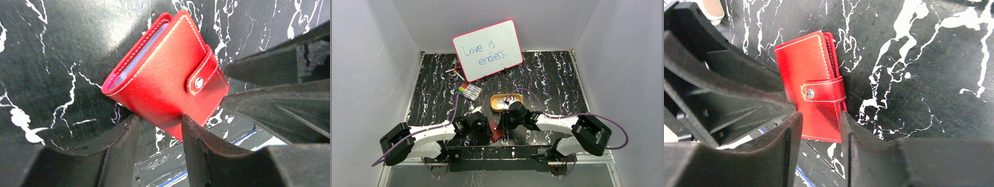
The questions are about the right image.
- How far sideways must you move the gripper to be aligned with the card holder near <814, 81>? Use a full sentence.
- The lateral offset of the card holder near <814, 81> from the gripper fingertips is 0.6 cm left.
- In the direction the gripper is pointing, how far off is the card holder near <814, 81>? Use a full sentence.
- The approach depth from the fingertips to the card holder near <814, 81> is about 2.9 cm.
